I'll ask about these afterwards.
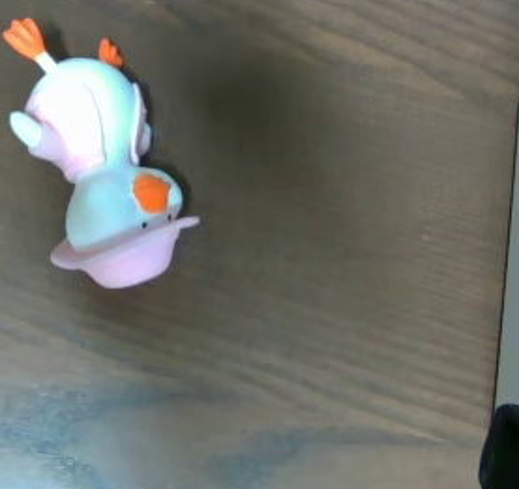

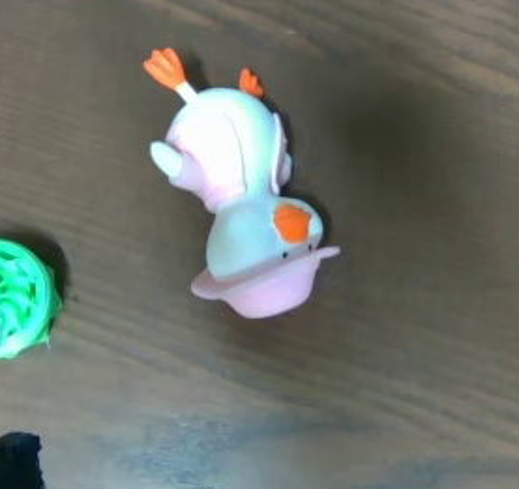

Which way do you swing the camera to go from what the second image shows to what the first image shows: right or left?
right
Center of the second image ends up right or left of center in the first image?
left
